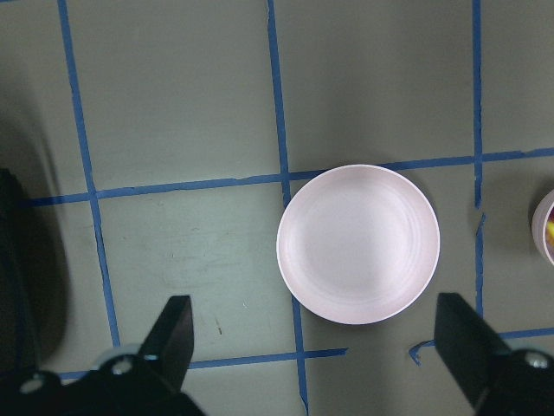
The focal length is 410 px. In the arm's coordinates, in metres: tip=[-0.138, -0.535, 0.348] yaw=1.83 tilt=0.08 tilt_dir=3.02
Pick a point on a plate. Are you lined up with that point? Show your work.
Plate: at (358, 236)
Going straight down, the gripper lands at: (291, 204)
Error right in the picture ≈ 0.083 m
Error up in the picture ≈ -0.043 m
Picture right, in the arm's axes = (cos(yaw), sin(yaw)) = (cos(1.83), sin(1.83)) = (-0.256, 0.967)
Picture up, in the arm's axes = (-sin(yaw), cos(yaw)) = (-0.967, -0.256)
Move = error right · picture right + error up · picture up = 0.083 · (-0.256, 0.967) + (-0.043) · (-0.967, -0.256) = (0.020, 0.091) m
New position = tip + move = (-0.138, -0.535) + (0.020, 0.091) = (-0.118, -0.444) m
Length of the move = √(0.020² + 0.091²) = 0.093 m
Lined up (within 0.02 m)? 0.093 ≥ 0.02, so no
